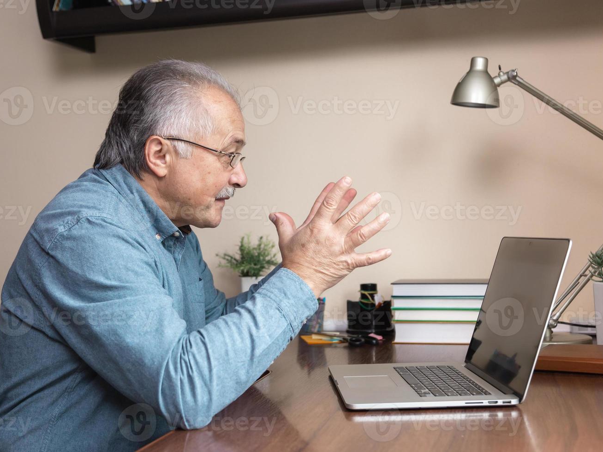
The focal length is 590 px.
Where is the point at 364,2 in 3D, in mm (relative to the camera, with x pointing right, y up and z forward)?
(160, 571, 1507)

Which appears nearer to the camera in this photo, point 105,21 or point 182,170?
point 182,170

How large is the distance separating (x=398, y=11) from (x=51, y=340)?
4.38 ft

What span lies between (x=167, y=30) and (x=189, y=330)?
908mm

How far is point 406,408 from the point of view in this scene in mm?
881

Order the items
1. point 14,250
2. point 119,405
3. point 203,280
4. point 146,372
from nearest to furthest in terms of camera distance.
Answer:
point 146,372
point 119,405
point 203,280
point 14,250

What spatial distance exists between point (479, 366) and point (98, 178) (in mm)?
789

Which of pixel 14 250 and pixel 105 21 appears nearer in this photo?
pixel 105 21

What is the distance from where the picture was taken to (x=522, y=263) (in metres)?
1.07

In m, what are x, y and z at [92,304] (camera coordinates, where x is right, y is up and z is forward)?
(-0.31, -0.12, 0.86)

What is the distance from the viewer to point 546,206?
166cm

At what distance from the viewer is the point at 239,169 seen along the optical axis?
126cm

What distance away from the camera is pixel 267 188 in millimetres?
1872

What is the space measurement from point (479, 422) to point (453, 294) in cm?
67

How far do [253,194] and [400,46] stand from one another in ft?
2.10

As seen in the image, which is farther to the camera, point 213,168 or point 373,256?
point 213,168

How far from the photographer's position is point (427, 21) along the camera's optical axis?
1729 millimetres

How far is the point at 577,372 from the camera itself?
3.62 ft

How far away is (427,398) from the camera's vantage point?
90 centimetres

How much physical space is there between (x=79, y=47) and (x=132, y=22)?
1.20ft

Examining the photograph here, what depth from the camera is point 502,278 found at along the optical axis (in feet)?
3.71

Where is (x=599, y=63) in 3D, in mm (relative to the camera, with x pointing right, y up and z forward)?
(811, 442, 1616)

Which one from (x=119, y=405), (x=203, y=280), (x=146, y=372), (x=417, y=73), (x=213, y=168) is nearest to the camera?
(x=146, y=372)
